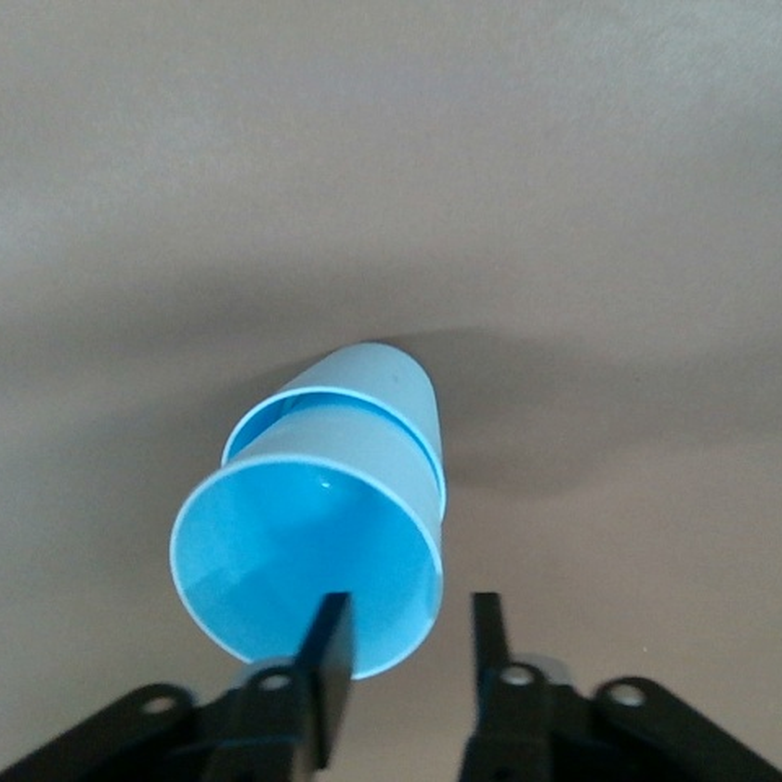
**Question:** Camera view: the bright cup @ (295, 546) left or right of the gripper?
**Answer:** left

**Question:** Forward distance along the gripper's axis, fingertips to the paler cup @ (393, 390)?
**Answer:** 60 millimeters

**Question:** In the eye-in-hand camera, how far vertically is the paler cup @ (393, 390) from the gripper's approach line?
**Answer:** up by 54 millimeters

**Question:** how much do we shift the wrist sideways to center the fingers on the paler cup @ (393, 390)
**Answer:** left by 9 millimeters

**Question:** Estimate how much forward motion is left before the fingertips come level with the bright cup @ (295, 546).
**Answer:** 63 millimeters

